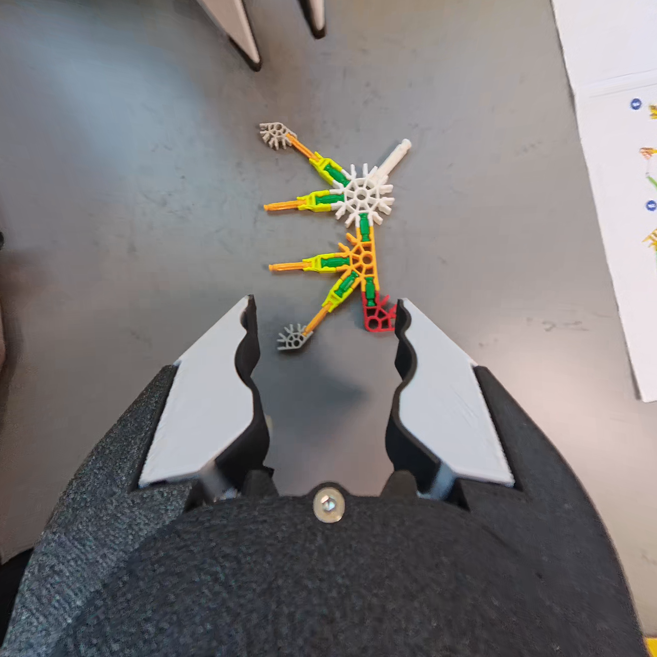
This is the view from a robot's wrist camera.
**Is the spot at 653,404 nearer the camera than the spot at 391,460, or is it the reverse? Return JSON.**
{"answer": "spot at 391,460"}

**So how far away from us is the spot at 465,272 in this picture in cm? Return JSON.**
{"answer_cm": 16.7}

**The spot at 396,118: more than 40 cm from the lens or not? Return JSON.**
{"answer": false}

